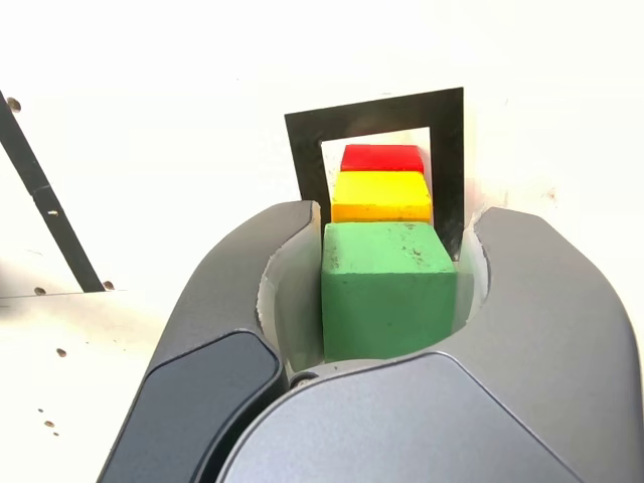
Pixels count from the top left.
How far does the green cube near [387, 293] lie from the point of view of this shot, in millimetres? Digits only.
112
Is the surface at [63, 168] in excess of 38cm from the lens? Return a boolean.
false
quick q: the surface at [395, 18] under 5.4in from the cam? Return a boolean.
false
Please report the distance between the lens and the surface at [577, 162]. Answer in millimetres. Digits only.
215
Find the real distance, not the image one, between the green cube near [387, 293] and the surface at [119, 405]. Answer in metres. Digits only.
0.364
